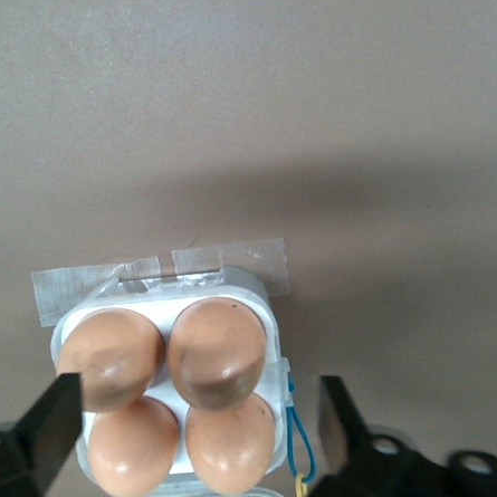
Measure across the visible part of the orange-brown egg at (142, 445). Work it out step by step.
Physical size ~ 4.0 cm
Endpoints: (91, 466), (178, 431)
Apparent size = sqrt((178 - 91)**2 + (466 - 431)**2) = 94 px
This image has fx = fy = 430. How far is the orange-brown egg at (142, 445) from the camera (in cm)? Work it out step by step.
Distance = focal length * physical size / apparent size = 430 * 4.0 / 94 = 18.3 cm
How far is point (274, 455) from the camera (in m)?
0.201
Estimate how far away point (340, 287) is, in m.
0.223
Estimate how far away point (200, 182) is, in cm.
21.2
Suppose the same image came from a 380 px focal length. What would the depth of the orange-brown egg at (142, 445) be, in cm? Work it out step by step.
Distance = focal length * physical size / apparent size = 380 * 4.0 / 94 = 16.2 cm
